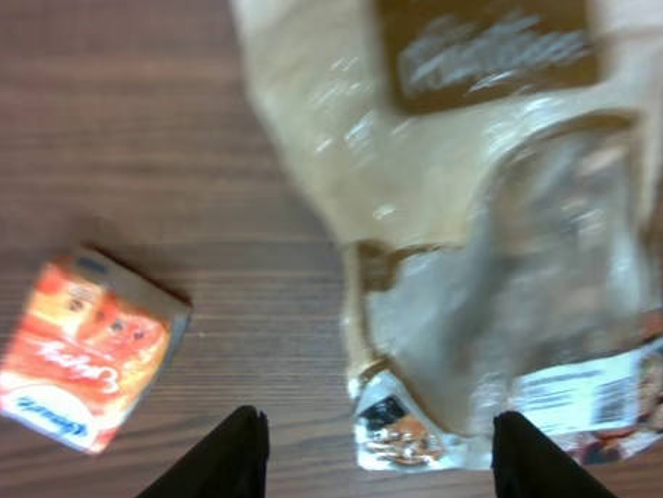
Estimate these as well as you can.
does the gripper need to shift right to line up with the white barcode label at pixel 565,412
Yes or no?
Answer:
yes
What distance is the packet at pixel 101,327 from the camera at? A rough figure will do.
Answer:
179mm
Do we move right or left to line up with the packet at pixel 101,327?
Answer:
left
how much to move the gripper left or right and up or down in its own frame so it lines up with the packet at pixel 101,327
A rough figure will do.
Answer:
left: 110mm, down: 27mm
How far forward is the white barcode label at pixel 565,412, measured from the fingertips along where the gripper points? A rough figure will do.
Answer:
84mm
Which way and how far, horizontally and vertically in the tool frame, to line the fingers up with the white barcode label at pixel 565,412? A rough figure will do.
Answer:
right: 73mm, down: 71mm
